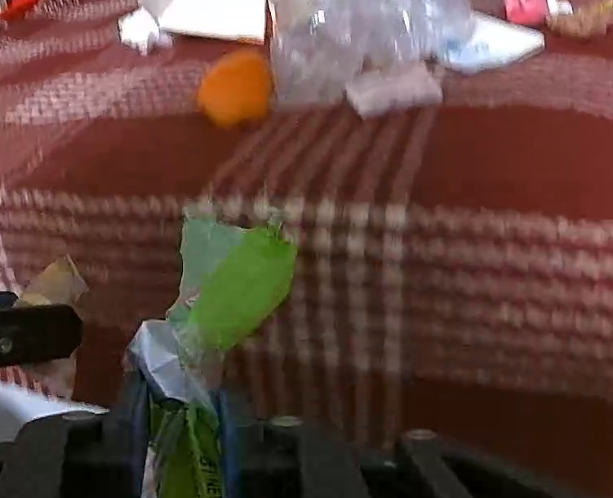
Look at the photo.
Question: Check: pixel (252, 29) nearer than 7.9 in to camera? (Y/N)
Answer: N

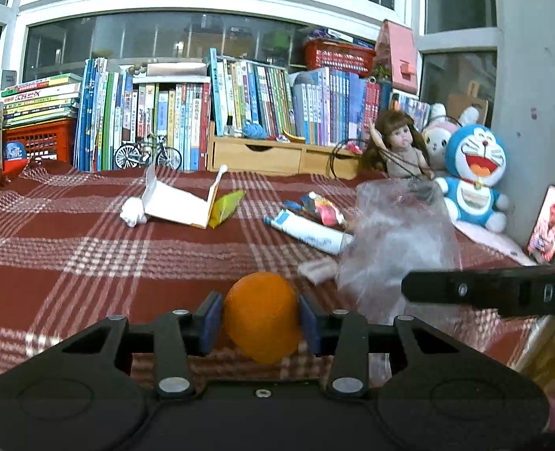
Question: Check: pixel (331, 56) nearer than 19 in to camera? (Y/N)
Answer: N

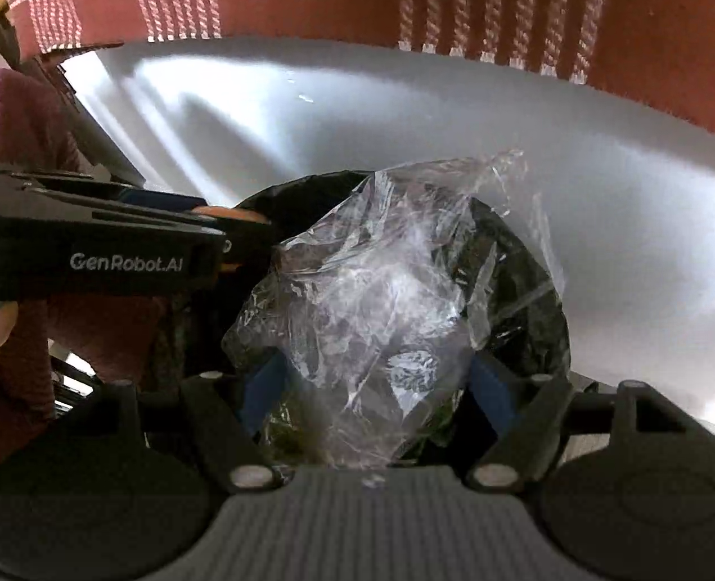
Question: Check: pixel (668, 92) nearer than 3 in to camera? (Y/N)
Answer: N

